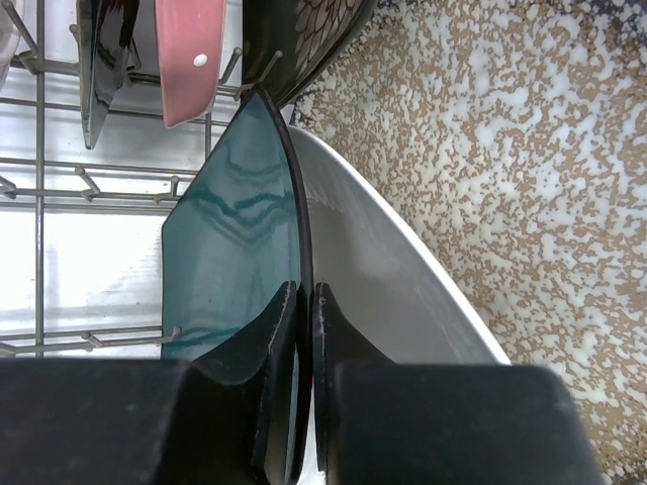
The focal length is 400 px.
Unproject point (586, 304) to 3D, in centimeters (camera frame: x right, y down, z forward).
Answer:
(9.8, 2.1, 14.7)

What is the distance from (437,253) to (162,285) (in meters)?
0.22

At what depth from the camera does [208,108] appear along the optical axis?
0.21m

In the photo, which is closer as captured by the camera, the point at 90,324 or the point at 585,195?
the point at 585,195

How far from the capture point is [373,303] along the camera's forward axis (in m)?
0.17

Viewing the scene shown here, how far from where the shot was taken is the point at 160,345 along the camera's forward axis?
313 millimetres

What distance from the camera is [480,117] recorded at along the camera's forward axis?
0.17 m

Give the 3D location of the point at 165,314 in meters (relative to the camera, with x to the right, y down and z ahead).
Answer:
(-0.124, 0.052, 0.309)

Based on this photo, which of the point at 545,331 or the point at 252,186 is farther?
the point at 252,186

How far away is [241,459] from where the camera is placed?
0.06 m

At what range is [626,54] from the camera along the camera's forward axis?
117 millimetres

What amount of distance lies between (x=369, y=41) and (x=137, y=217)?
21.8 centimetres

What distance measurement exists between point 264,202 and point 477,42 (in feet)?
0.37

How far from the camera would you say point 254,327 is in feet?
0.32

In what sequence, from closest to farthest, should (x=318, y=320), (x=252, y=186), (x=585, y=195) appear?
1. (x=318, y=320)
2. (x=585, y=195)
3. (x=252, y=186)

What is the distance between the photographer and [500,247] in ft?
0.57

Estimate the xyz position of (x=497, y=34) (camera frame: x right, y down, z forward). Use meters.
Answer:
(0.068, -0.084, 0.154)

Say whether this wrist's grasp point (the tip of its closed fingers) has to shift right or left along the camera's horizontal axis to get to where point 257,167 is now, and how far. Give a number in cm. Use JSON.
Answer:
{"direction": "left", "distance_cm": 2.6}

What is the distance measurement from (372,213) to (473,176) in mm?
59

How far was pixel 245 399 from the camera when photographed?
50 millimetres

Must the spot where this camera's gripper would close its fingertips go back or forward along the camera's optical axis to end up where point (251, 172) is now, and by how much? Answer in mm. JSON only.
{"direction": "forward", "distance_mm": 47}

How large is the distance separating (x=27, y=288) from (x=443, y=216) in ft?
0.94

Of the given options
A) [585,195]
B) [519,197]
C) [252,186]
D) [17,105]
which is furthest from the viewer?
[17,105]

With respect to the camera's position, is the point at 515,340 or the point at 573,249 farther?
the point at 515,340

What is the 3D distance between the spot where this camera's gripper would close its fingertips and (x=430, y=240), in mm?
88

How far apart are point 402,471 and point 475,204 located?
0.550ft

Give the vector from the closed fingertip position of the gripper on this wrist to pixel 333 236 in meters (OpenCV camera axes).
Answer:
(0.011, -0.022, 0.040)
